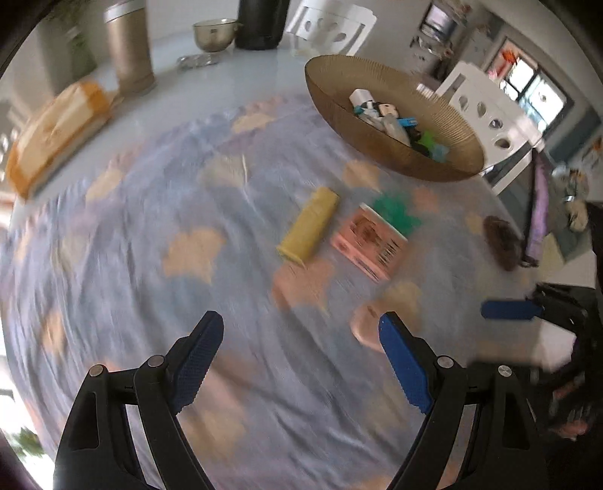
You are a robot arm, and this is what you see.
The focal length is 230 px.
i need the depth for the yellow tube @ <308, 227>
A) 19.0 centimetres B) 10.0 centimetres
A)

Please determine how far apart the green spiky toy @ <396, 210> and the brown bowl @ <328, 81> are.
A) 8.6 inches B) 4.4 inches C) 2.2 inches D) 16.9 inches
A)

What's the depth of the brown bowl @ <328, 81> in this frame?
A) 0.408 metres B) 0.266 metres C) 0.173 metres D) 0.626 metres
B)

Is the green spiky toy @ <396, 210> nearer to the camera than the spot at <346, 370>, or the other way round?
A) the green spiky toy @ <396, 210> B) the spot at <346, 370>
B)

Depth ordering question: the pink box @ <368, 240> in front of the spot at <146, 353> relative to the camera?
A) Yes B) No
B)

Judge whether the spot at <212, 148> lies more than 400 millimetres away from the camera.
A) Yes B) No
B)

